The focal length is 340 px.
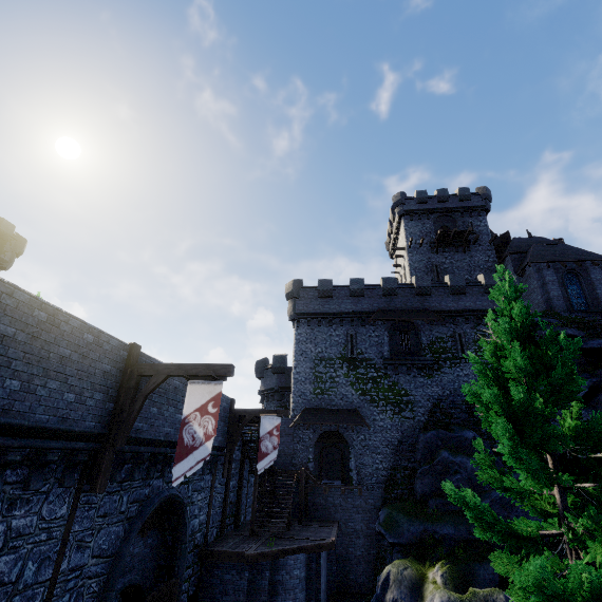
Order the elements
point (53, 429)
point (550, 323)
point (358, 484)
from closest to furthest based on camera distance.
1. point (53, 429)
2. point (358, 484)
3. point (550, 323)

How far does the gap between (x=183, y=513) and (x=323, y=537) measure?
931 centimetres

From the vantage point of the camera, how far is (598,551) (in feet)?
14.5

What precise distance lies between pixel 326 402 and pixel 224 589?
14.7 metres

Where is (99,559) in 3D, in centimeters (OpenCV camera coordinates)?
(-575, 739, 982)

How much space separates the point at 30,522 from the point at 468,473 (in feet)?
74.3

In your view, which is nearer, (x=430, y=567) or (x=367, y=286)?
(x=430, y=567)

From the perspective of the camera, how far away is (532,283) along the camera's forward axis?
31.1 m

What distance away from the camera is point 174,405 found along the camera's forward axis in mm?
13171

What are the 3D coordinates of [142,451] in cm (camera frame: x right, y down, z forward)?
(-519, 492, 1116)

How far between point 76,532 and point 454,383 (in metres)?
26.4

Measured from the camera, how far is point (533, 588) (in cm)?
456

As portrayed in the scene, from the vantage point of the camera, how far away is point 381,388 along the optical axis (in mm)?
28383

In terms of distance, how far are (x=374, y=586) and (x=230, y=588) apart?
478 inches

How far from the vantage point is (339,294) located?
32146 mm

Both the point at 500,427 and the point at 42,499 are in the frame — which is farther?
the point at 42,499

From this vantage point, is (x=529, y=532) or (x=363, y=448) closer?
(x=529, y=532)

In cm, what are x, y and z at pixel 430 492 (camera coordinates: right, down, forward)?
(847, 1253, 2215)

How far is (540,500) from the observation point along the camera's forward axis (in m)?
6.22

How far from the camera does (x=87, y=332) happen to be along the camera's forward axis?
8778mm

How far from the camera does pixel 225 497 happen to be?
755 inches

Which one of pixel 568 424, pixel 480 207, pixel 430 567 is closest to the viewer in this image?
pixel 568 424

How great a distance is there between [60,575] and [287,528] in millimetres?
14416
